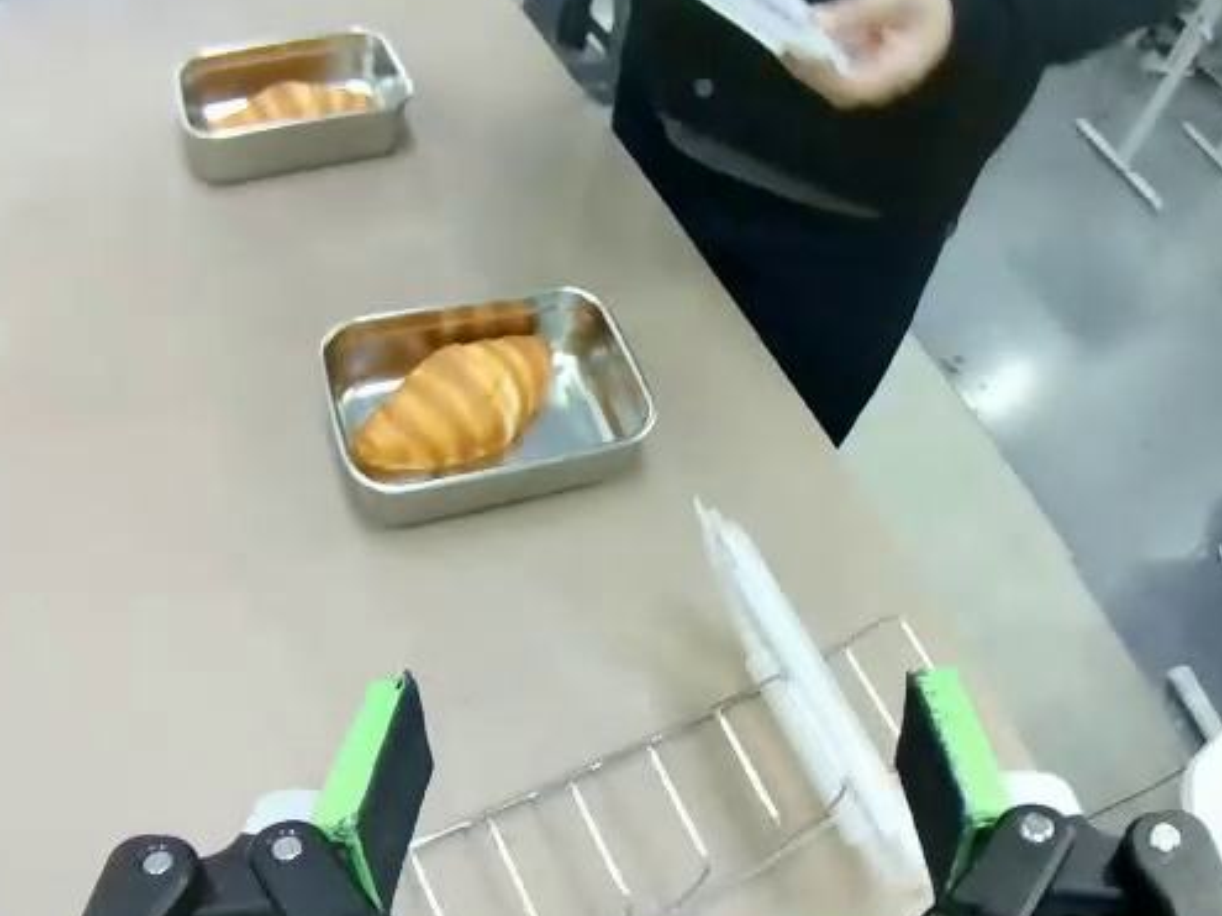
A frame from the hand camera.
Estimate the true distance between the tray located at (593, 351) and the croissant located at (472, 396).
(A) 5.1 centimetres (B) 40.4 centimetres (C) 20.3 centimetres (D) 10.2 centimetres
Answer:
D
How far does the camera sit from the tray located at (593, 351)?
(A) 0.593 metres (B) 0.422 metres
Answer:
A
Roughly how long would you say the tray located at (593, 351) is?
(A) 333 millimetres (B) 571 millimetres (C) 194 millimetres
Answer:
C
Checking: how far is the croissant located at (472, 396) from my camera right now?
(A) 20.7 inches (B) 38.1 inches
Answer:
A
